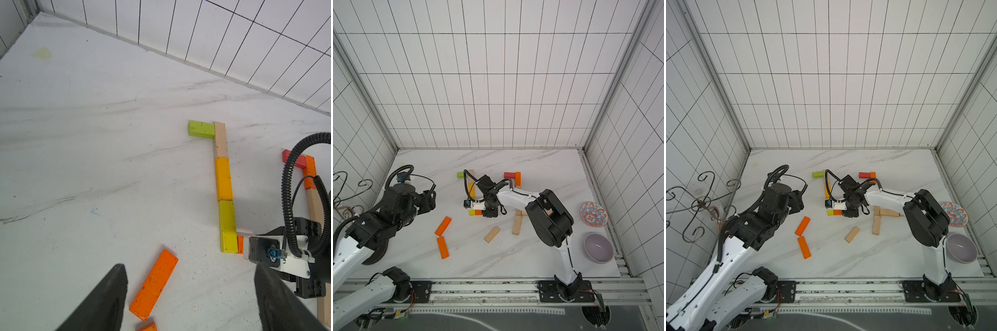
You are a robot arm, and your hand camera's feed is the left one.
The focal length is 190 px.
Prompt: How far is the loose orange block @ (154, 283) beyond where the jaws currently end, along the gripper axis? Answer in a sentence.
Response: The gripper's remaining advance to be level with the loose orange block @ (154, 283) is 11.3 centimeters.

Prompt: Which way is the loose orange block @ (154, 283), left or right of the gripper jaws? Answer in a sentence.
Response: Measured against the claw, the loose orange block @ (154, 283) lies left.

